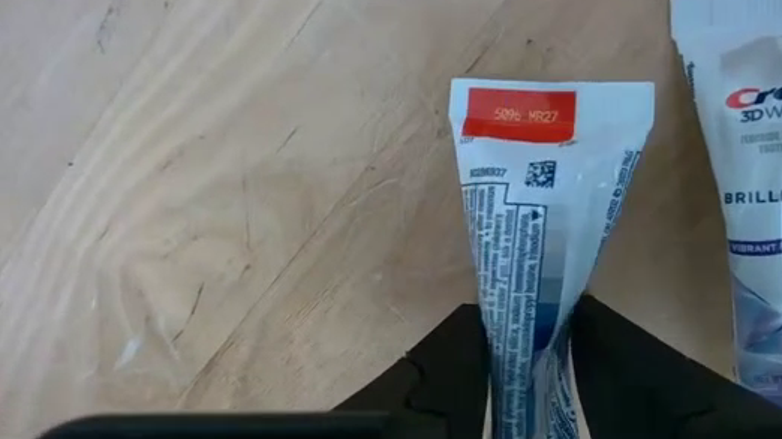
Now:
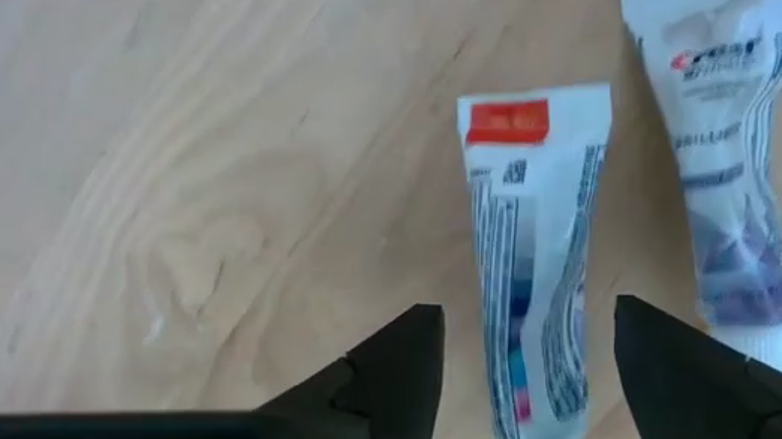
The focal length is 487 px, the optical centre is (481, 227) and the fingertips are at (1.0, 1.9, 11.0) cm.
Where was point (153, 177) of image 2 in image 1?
[127, 188]
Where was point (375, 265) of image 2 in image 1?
[367, 302]
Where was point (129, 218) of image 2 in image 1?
[97, 228]
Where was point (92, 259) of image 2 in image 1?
[57, 271]
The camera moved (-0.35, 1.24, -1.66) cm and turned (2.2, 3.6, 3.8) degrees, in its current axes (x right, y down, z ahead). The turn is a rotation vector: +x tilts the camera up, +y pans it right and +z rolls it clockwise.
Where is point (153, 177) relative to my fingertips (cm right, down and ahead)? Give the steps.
Same point in image 1: (127, 188)
Lens distortion: small
With the camera's turn undone = (127, 188) rotated by (-2.2, -3.6, -3.8) degrees = (77, 231)
Parallax in x = 77 - 153 = -76 px
Pixels from centre = 77 - 481 = -404 px
Depth = (focal length * move right - pixels from centre * move ahead) / parallax = (487 * (-0.35) - (-404) * (-1.66)) / (-76) = (-170.45 - 670.64) / (-76) = -841.09 / (-76) = 11.1 cm
Right of the camera = (x - centre x) * depth / focal length = (153 - 481) * 11.1 / 487 = -7.5 cm
Down from the camera = (y - centre y) * depth / focal length = (177 - 227) * 11.1 / 487 = -1.1 cm
From the fingertips = (right, down, depth) - fingertips = (-7.5, -1.1, 11.1) - (1.0, 1.9, 11.0) = (-8.5, -3.0, 0.1) cm
Between the fingers? no
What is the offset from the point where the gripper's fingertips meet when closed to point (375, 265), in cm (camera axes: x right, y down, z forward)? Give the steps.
Same point in image 1: (367, 302)
Lens distortion: small
With the camera's turn undone = (367, 302) rotated by (-2.2, -3.6, -3.8) degrees = (339, 331)
Parallax in y = 331 - 265 = 66 px
Pixels from centre = 331 - 227 = 104 px
Depth = (focal length * move down - pixels from centre * move ahead) / parallax = (487 * 1.24 - 104 * (-1.66)) / 66 = (603.88 - (-172.64)) / 66 = 776.52 / 66 = 11.8 cm
Right of the camera = (x - centre x) * depth / focal length = (375 - 481) * 11.8 / 487 = -2.6 cm
Down from the camera = (y - centre y) * depth / focal length = (265 - 227) * 11.8 / 487 = 0.9 cm
From the fingertips = (right, down, depth) - fingertips = (-2.6, 0.9, 11.8) - (1.0, 1.9, 11.0) = (-3.6, -1.0, 0.8) cm
Between the fingers? maybe
